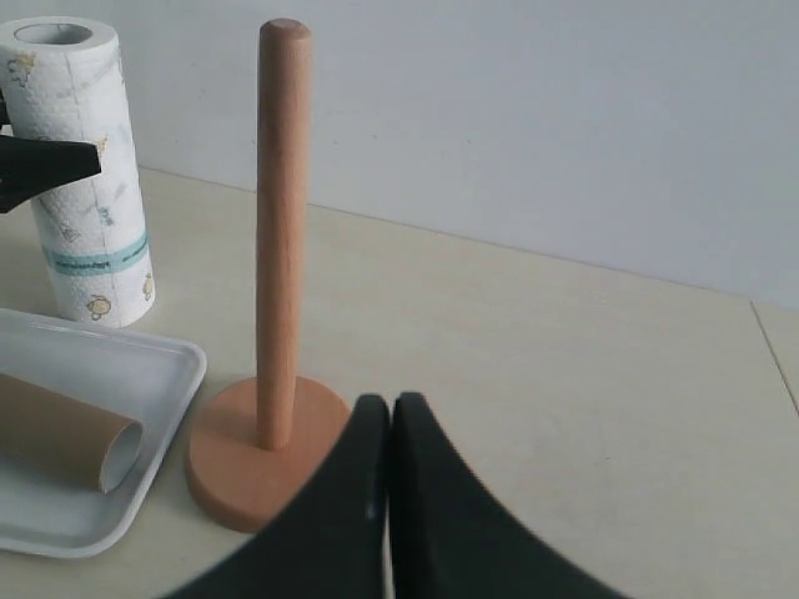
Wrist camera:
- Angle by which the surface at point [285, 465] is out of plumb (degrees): 84
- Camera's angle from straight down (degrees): 51
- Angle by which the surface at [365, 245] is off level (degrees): 0
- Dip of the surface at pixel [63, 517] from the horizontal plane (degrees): 2
